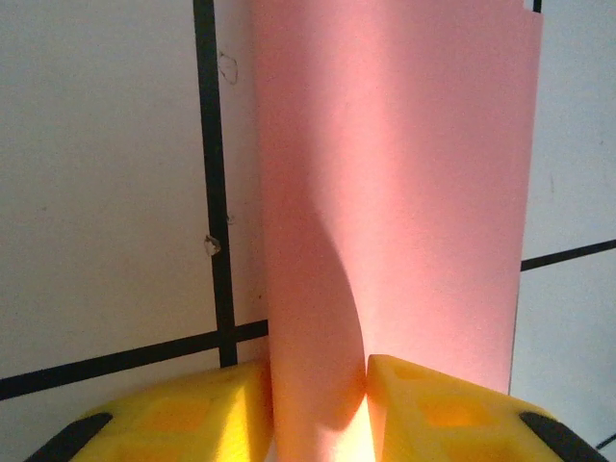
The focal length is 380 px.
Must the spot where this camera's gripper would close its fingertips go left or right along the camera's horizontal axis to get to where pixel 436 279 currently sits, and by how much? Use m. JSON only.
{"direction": "right", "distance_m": 0.035}

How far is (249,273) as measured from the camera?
83 millimetres

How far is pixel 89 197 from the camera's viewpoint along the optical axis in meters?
0.07

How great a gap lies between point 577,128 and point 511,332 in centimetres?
7.4

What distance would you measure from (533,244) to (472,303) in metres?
0.03

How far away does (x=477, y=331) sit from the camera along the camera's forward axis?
0.12 metres

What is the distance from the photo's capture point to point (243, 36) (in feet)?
0.24

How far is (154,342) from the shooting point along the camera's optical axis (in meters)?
0.08

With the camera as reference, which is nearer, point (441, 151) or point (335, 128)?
point (335, 128)

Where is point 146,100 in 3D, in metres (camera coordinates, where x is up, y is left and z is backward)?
(0.024, 0.029, -0.068)

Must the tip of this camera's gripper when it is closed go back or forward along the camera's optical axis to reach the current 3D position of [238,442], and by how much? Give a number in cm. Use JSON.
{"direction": "back", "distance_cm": 2.4}

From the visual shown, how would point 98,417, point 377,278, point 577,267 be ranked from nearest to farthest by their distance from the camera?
point 98,417
point 377,278
point 577,267

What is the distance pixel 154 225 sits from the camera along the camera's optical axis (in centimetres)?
7.2

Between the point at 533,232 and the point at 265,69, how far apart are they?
105 millimetres

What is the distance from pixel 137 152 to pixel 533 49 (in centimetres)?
11.5

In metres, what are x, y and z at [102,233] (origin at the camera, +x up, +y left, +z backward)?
(0.000, 0.037, -0.068)

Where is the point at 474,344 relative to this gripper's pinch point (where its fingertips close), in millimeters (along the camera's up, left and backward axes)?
(-1, -53, -28)

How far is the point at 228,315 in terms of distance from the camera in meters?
0.08

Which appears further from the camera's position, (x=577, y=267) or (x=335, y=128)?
(x=577, y=267)

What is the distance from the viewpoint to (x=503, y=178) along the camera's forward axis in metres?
0.12

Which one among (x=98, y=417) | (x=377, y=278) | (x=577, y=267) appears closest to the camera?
(x=98, y=417)

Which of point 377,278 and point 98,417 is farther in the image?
point 377,278

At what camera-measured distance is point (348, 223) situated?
0.08 meters

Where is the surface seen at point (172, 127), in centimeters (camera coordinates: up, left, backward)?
(2.0, 2.5, -7.1)

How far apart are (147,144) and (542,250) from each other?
12.9cm

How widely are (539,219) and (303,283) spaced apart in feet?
0.30

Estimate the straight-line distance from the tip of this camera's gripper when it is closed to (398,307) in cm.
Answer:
2.8
